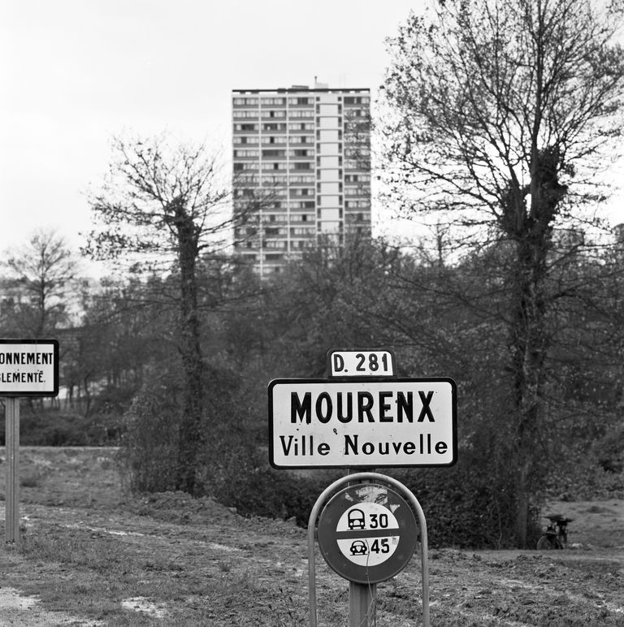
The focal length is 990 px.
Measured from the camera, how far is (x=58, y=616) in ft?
23.8

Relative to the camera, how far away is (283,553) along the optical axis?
11.3m

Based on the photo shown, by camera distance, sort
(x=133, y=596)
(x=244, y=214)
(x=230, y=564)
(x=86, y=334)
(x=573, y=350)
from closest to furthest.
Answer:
(x=133, y=596) < (x=230, y=564) < (x=573, y=350) < (x=244, y=214) < (x=86, y=334)

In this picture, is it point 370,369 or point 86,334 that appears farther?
point 86,334

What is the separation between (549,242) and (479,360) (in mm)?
3036

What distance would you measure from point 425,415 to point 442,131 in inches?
707

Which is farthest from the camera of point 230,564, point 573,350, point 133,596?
point 573,350

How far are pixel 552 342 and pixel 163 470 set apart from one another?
994 centimetres

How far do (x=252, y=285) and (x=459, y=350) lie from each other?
9.88 metres

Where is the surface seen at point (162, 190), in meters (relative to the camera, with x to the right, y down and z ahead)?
(-4.06, -3.35, 27.06)

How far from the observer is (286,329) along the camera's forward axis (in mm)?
51875

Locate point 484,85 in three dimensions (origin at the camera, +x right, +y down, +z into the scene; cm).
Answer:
(380, -502, 2188)

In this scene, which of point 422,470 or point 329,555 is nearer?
point 329,555

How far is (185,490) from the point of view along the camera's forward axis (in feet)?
79.9

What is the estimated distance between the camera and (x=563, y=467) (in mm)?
21828

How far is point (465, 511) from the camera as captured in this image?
72.9ft

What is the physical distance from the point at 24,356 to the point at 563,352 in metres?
14.0

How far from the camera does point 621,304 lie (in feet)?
68.0

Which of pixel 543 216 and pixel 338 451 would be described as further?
pixel 543 216

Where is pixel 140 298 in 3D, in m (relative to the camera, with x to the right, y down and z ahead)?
(-4.86, -0.43, 28.11)

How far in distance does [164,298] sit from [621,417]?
13.0m

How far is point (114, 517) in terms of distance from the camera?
1596 cm

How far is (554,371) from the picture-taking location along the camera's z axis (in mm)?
21484
